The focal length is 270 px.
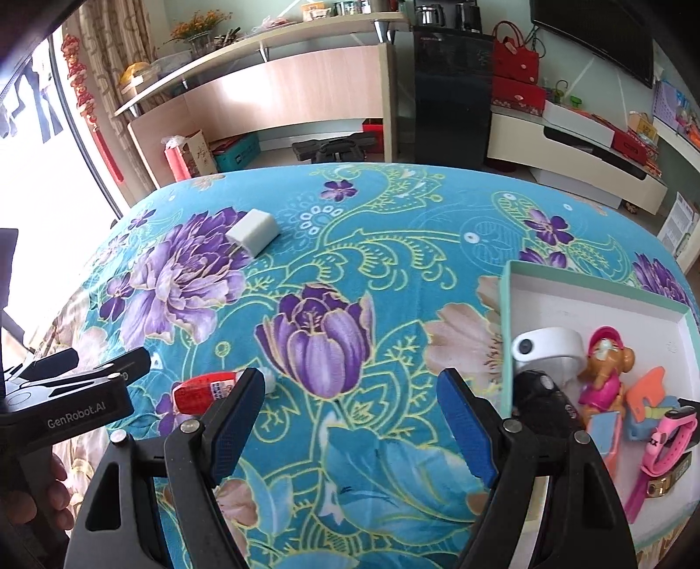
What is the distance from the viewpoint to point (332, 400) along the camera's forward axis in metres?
0.17

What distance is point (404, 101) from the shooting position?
1068mm

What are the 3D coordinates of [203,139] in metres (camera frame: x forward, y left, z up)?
(1.067, 0.763, 0.845)

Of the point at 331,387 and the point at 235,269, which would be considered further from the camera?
the point at 235,269

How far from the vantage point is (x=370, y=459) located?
0.14 metres

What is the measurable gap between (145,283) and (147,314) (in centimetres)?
5.5

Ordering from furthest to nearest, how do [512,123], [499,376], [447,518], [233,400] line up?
[512,123]
[499,376]
[447,518]
[233,400]

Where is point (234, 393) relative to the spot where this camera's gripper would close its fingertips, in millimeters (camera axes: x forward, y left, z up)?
(-38, 44, 1)

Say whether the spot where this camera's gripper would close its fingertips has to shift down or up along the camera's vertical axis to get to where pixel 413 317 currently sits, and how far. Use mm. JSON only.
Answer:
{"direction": "up", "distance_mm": 24}

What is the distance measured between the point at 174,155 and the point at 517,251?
1.45 meters

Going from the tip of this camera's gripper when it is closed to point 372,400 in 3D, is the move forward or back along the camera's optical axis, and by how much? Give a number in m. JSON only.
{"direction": "forward", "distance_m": 0.033}

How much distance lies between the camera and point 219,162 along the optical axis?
1.24 meters

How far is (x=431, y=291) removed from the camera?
20.5 cm

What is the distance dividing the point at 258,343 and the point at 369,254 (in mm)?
120

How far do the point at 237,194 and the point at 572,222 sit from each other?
440mm

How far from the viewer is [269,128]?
3.979 ft

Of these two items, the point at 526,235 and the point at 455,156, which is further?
the point at 455,156

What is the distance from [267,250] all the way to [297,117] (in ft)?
4.22

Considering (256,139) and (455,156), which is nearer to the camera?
(455,156)

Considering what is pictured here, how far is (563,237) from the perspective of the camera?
0.715 ft

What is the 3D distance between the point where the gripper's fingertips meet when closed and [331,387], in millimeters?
48

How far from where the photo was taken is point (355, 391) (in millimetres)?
167

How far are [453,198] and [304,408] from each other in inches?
10.01

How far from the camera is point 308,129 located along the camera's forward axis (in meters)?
1.36

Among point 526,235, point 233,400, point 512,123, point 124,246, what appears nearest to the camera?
point 233,400

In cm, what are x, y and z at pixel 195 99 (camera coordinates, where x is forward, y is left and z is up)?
(104.3, 90.0, 118.1)

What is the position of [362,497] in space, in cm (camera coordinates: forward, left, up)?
(12.3, -0.8, -11.2)
